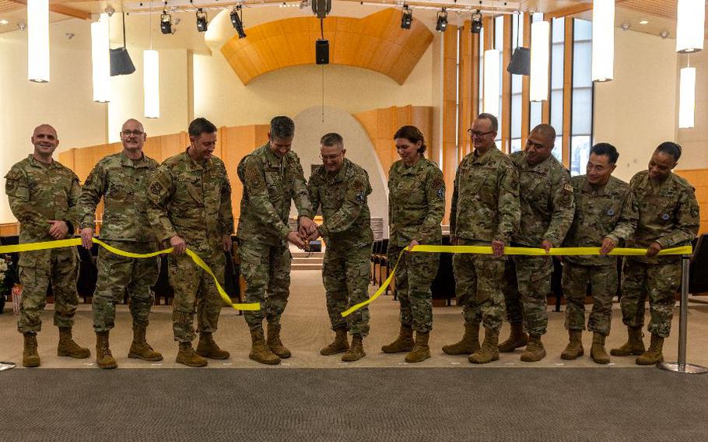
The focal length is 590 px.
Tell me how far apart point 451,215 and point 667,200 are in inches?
57.1

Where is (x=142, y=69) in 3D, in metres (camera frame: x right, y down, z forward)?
(-5.58, -4.00, 15.63)

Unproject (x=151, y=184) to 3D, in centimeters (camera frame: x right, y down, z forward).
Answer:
(-129, -23, 377)

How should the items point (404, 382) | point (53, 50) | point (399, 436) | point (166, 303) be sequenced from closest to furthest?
point (399, 436) → point (404, 382) → point (166, 303) → point (53, 50)

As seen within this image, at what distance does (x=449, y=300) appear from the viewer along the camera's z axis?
646 cm

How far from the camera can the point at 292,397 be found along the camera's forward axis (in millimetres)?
3260

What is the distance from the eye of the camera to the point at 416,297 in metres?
4.07

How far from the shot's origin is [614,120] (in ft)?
41.0

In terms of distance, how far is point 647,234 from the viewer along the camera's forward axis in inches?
160

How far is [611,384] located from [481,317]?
917 millimetres

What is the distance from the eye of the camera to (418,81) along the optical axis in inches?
591

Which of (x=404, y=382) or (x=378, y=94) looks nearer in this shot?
(x=404, y=382)

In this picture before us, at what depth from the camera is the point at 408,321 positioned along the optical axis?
170 inches

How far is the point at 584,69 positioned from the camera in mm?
13273

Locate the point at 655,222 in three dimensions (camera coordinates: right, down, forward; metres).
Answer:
(2.06, 0.01, 4.05)

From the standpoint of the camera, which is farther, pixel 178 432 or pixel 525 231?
pixel 525 231

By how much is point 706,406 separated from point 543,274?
1.24 metres

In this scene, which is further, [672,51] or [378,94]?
[378,94]

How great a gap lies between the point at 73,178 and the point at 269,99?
12.1 m

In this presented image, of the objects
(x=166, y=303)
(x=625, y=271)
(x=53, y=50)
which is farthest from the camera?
(x=53, y=50)

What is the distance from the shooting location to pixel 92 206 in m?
3.94

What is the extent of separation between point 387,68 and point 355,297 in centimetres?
1189

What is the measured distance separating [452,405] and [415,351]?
933 millimetres
